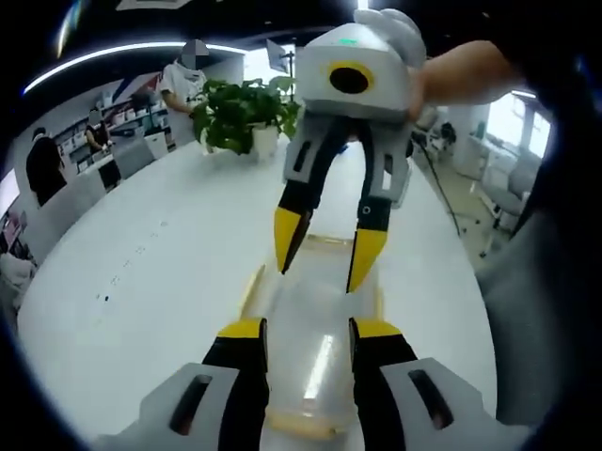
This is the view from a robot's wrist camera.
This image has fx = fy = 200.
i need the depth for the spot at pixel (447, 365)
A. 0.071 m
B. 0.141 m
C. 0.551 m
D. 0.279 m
B
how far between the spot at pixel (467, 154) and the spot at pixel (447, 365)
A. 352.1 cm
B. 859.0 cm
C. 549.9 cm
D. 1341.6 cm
A
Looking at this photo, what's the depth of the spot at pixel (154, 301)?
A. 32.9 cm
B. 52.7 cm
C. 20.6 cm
C
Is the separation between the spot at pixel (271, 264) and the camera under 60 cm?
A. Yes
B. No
A
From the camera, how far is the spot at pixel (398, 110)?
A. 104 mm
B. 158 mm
A
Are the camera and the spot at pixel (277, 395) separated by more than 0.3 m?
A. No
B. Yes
A
